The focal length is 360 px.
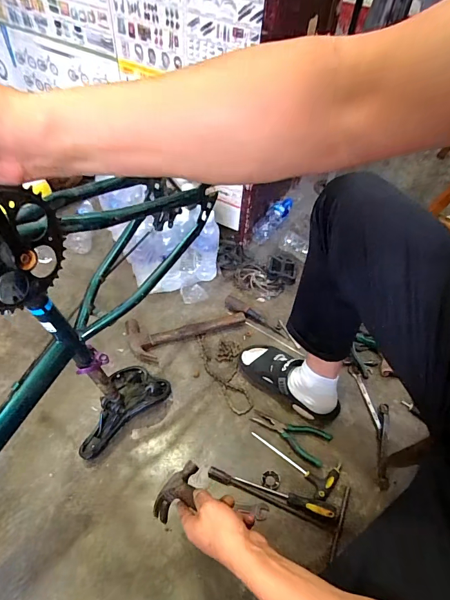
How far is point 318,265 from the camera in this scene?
0.608m

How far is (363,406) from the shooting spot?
0.861 m

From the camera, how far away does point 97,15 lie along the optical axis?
41.26 inches

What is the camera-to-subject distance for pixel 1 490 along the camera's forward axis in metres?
0.681

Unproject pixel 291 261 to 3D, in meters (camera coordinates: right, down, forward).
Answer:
(0.205, -0.095, 1.165)

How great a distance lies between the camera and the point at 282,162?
319 mm

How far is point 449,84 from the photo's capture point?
26.2 cm

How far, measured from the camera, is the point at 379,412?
0.853 m

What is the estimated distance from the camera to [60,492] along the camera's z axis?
0.685 meters

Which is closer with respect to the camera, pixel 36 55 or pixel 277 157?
pixel 277 157

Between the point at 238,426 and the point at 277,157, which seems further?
the point at 238,426

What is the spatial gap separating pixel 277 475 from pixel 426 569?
0.401 meters

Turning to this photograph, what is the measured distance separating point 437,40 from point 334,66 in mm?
62

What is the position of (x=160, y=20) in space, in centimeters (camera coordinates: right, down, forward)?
(-14.7, -61.4, 97.6)

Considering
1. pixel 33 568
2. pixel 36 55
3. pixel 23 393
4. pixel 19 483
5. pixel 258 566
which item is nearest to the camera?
pixel 258 566

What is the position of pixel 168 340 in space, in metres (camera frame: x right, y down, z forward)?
(-0.148, 0.122, 0.948)

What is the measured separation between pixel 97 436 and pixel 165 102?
0.673m

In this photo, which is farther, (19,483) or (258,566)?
(19,483)

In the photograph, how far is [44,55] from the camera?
1200mm

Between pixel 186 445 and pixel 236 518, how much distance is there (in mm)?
392

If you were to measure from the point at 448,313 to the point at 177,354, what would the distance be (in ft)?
2.018

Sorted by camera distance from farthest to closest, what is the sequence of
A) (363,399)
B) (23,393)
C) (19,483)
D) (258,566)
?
(363,399)
(19,483)
(23,393)
(258,566)

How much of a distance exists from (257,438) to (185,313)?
1.342 feet
